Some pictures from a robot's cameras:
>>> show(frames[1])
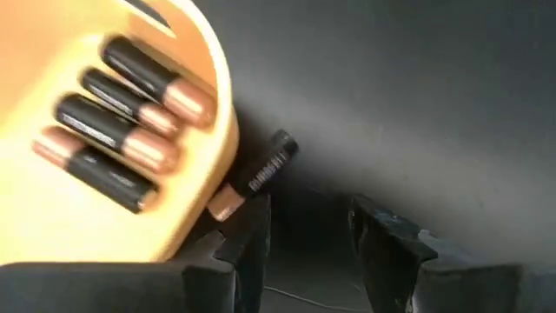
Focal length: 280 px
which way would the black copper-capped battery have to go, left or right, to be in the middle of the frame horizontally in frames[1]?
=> Right
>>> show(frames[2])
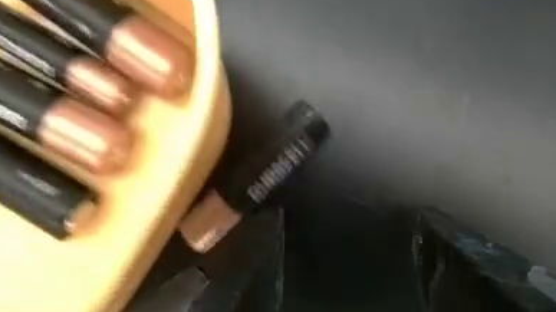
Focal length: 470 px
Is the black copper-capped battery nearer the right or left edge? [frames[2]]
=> Left
